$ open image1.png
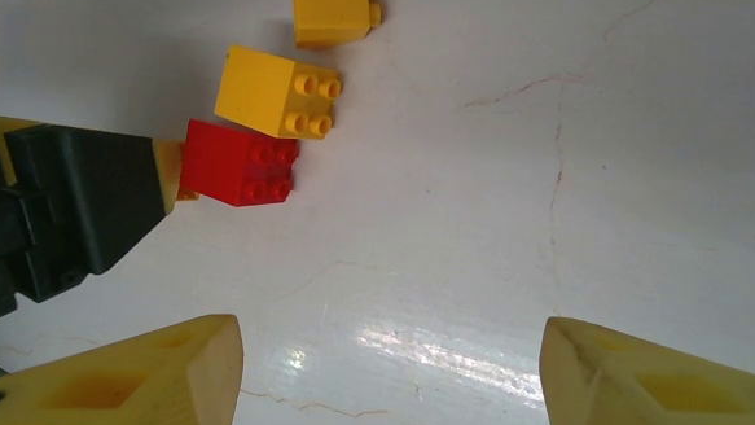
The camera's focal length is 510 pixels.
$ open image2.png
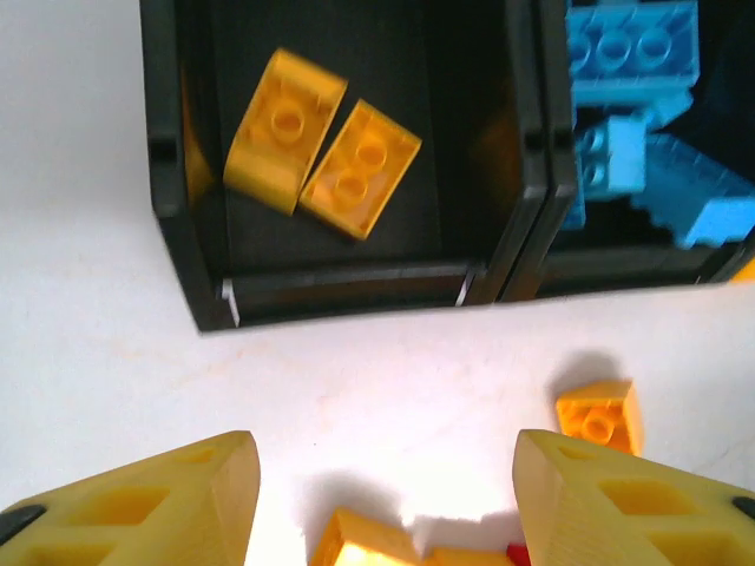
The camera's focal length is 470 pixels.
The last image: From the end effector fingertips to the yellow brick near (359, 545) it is 11.6 cm.
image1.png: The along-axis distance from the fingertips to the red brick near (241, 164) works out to 12.0 cm.
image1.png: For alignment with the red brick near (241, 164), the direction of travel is left.
